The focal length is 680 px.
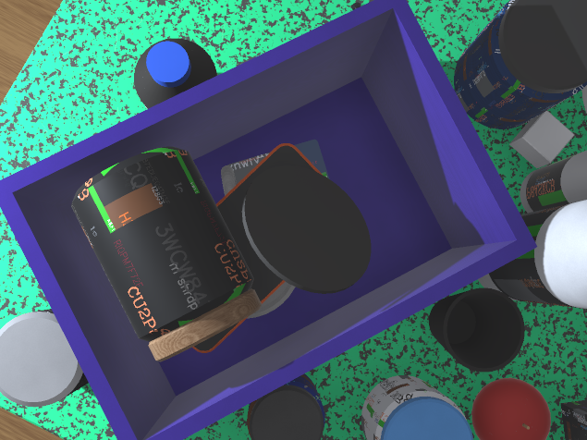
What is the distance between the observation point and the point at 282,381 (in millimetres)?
443

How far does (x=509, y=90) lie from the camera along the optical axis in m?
0.53

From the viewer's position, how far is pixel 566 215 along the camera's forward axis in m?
0.44

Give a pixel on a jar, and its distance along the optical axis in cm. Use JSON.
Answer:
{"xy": [165, 250], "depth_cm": 42.6}

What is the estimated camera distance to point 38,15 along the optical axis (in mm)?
1450

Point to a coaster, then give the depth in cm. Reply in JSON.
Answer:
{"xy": [306, 229], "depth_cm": 46.4}

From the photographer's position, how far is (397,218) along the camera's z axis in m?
0.62

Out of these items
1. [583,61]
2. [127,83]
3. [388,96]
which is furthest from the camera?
[127,83]

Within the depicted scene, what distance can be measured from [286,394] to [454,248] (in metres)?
0.21

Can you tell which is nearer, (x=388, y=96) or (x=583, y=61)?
(x=583, y=61)

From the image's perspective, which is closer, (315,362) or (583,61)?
(315,362)

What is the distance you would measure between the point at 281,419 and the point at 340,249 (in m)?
0.14

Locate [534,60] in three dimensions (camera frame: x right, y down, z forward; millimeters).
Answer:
(180, -119, 501)

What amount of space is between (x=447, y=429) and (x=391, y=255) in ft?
0.56

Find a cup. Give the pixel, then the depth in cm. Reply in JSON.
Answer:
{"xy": [479, 328], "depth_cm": 60.6}

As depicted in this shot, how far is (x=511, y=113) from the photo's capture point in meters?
0.57

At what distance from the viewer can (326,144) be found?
0.62 meters

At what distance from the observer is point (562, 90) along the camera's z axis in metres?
0.50

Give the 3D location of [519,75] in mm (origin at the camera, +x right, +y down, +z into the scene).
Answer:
(170, -108, 505)

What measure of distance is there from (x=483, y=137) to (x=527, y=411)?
0.815 ft
